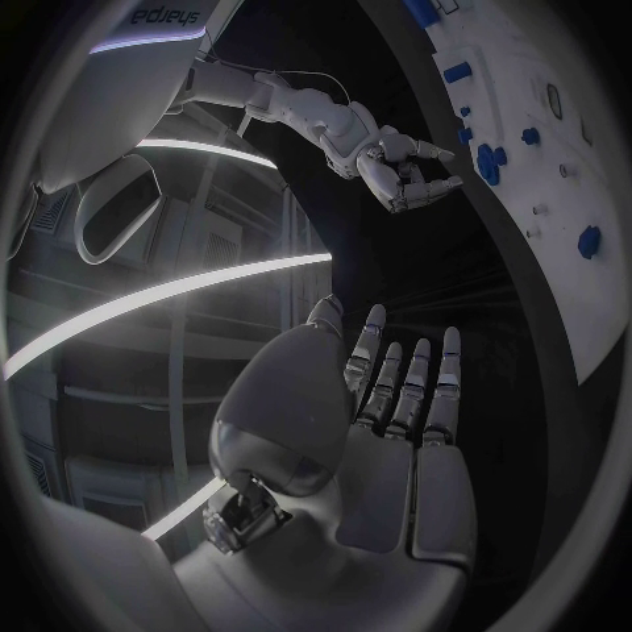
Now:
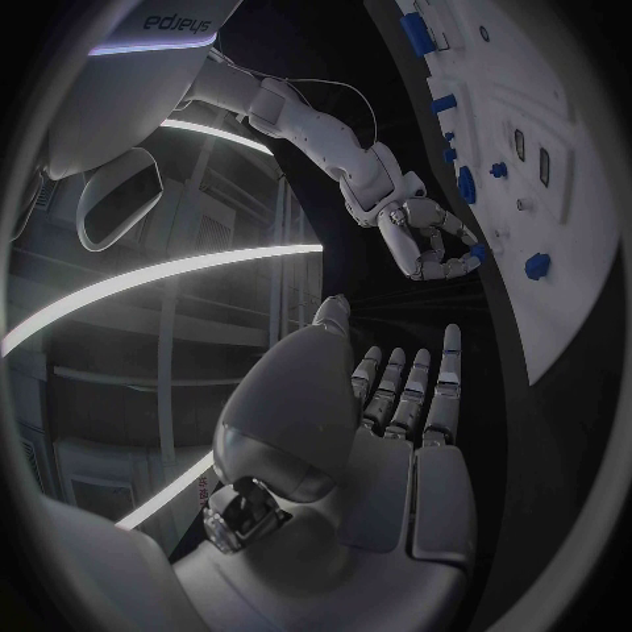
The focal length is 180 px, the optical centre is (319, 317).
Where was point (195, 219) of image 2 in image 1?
[202, 237]
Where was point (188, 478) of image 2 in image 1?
[201, 497]
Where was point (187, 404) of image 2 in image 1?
[200, 422]
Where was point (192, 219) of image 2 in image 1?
[199, 237]
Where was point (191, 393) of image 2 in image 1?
[204, 410]
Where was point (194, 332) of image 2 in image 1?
[204, 349]
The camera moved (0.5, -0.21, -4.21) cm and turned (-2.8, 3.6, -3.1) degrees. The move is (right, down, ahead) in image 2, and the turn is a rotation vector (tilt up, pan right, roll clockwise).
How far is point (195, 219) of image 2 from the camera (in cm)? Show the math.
Same point in image 1: (202, 237)
Lens distortion: too large to triangulate
Depth: about 194.6 cm
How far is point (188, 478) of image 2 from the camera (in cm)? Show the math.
Same point in image 1: (201, 497)
Lens distortion: too large to triangulate
Depth: about 101.6 cm
